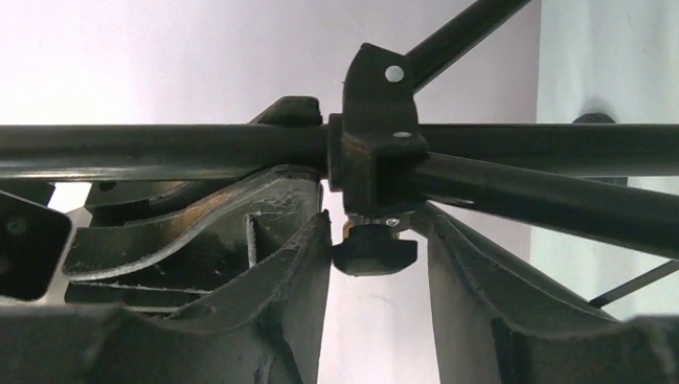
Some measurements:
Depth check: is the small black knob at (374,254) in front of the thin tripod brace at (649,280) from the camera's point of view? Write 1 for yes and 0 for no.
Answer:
1
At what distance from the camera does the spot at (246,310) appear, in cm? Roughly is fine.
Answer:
8 centimetres.
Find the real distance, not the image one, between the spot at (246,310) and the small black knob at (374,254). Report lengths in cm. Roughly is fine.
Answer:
7 centimetres.
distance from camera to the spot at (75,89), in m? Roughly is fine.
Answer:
0.68 metres.
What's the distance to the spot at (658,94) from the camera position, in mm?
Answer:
340 millimetres.
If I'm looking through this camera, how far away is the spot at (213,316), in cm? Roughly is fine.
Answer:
7 centimetres.
